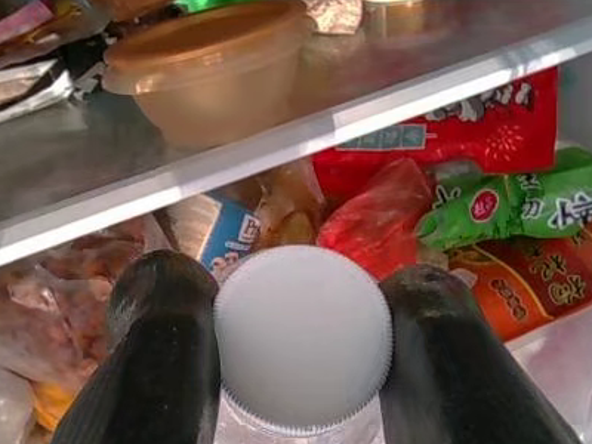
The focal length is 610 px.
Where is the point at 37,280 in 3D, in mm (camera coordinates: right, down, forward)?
(-163, 37, 369)

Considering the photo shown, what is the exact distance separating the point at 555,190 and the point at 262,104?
0.250m

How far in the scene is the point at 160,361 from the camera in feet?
0.230

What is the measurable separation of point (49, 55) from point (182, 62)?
0.688ft

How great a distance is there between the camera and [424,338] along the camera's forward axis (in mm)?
80

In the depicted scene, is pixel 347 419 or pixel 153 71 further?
pixel 153 71

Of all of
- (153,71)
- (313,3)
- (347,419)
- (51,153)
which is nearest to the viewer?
(347,419)

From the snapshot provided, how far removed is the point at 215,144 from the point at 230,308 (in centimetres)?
29.4

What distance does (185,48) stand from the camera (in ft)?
1.108

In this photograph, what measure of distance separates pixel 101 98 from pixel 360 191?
0.228 m

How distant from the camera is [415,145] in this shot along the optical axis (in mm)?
488

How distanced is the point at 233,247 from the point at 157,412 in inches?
17.33

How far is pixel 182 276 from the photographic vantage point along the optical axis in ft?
0.312

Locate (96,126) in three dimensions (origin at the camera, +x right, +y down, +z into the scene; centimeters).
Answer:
(-14.9, -7.1, 44.8)

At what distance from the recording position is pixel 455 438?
0.208 feet

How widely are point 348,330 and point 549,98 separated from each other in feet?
1.444

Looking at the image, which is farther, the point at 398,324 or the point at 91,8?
the point at 91,8

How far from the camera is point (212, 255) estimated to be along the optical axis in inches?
19.46

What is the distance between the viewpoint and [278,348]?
3.47 inches

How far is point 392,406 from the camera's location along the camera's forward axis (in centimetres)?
8.7

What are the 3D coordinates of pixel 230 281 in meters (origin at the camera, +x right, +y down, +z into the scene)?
(-0.010, 0.009, 0.092)

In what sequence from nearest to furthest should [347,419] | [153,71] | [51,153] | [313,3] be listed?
[347,419], [153,71], [51,153], [313,3]

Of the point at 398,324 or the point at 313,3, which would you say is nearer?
the point at 398,324
